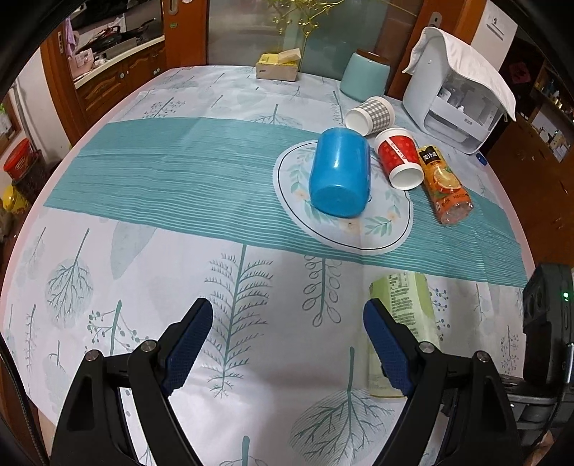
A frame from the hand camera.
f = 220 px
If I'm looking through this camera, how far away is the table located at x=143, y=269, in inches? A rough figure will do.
7
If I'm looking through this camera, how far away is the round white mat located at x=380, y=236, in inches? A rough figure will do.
10
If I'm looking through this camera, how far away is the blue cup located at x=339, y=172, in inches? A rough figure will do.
8
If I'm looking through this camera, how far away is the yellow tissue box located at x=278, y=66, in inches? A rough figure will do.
16
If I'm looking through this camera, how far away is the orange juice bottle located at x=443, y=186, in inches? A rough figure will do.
10
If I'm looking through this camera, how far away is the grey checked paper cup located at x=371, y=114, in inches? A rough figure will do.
12
